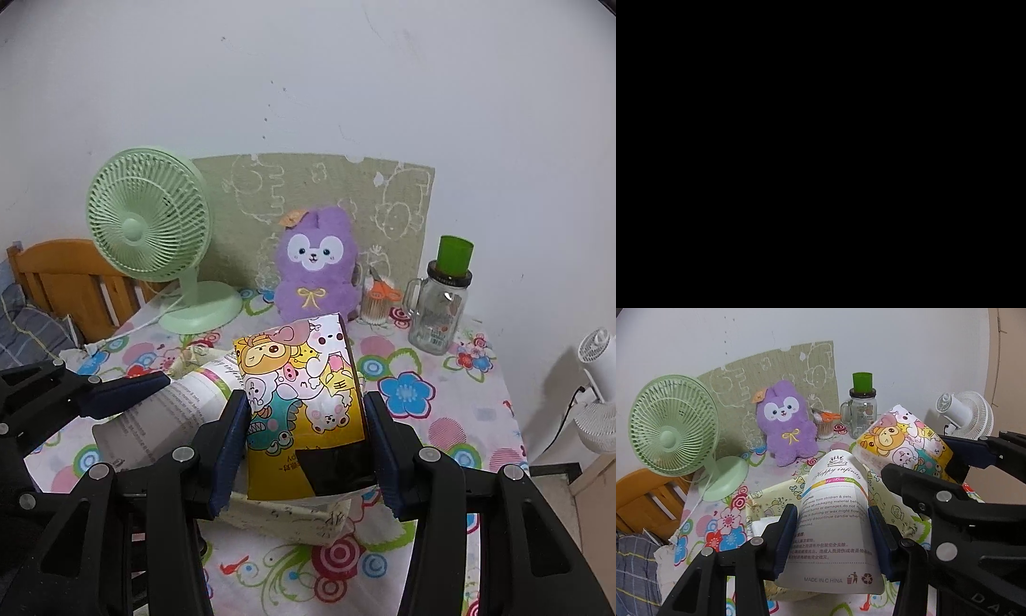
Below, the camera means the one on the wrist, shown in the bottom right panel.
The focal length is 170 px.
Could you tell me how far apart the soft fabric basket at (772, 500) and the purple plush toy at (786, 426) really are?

Estimated: 8.4 inches.

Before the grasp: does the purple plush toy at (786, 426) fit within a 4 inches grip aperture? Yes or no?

No.

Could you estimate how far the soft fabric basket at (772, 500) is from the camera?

10.2 inches, roughly.

